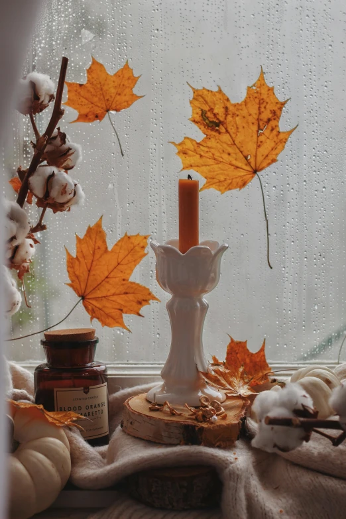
Work out how long the white ceramic candle holder is. Answer: Roughly 6.9 in.
Quick one: is the dried cotton pod at pixel (280,409) under 6 in wide? Answer: Yes.
The dried cotton pod at pixel (280,409) vs the amber glass jar, which is nearer the lens? Answer: The dried cotton pod.
check: width of the orange taper candle < 2 in? Answer: Yes.
